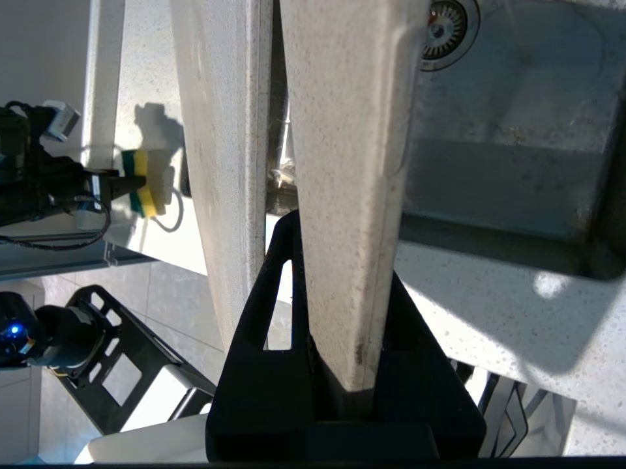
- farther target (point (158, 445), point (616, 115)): point (616, 115)
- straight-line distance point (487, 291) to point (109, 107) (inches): 23
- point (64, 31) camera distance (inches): 23
